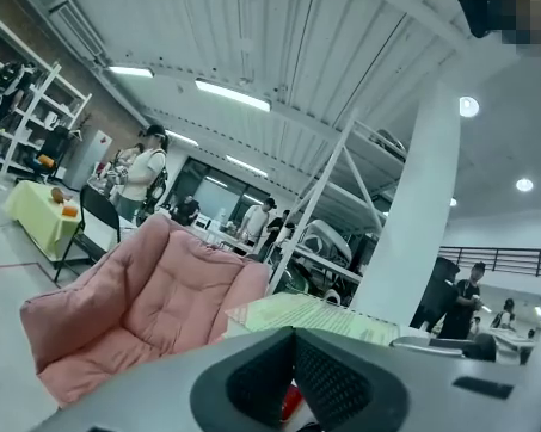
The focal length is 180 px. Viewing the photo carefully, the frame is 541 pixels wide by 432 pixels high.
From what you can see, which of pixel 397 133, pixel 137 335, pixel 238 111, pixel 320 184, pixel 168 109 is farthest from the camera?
pixel 168 109

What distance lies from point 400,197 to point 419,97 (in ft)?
4.785

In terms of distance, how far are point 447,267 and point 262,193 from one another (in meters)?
4.783

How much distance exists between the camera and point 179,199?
18.016 feet

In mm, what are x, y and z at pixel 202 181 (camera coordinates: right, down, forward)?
(-2103, -1072, 5503)

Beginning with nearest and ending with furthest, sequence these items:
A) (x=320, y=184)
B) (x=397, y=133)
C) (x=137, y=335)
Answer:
1. (x=137, y=335)
2. (x=320, y=184)
3. (x=397, y=133)

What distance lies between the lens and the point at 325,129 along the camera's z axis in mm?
2580

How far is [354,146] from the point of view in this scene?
1.229 meters

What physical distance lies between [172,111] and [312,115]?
4.039 metres

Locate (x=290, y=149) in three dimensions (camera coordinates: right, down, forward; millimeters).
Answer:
(428, -1472, 3904)

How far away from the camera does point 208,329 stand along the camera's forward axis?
2.110 ft

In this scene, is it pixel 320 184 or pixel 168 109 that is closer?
pixel 320 184

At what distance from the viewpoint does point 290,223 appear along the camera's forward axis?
2893 millimetres

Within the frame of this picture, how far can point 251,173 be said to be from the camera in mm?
5388

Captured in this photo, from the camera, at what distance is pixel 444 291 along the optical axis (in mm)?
946

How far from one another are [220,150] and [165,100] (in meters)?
1.985

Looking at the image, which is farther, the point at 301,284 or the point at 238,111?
the point at 238,111

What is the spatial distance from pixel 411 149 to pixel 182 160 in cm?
604.6

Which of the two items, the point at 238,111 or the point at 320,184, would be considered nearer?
the point at 320,184

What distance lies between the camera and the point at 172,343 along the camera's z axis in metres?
0.574

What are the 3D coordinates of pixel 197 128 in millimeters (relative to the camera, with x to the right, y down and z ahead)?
(-2037, -2460, 4756)

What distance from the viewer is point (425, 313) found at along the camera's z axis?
0.972 m

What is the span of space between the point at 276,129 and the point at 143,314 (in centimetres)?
357.5
